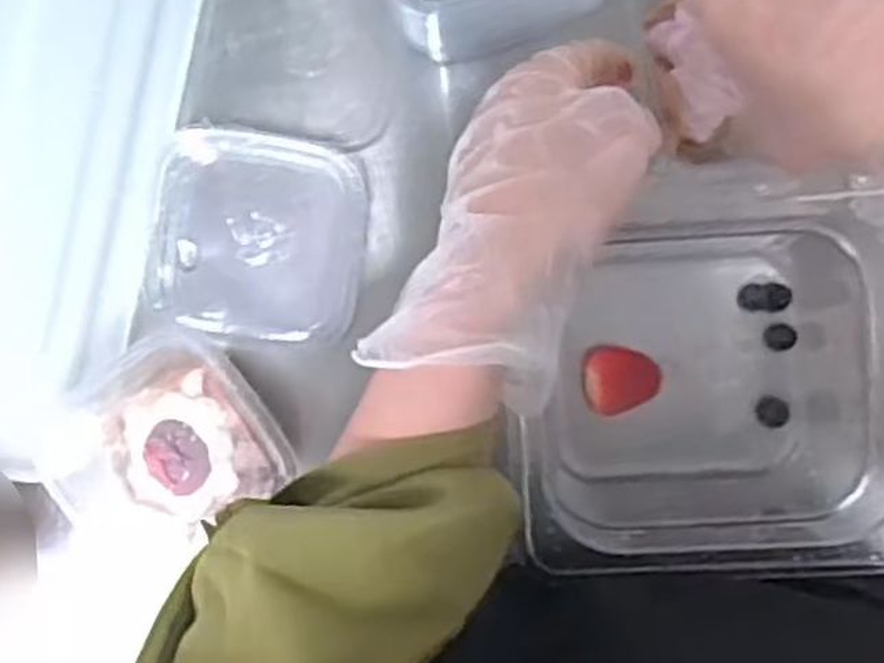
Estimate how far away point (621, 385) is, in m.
0.464
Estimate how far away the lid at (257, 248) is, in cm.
48.1
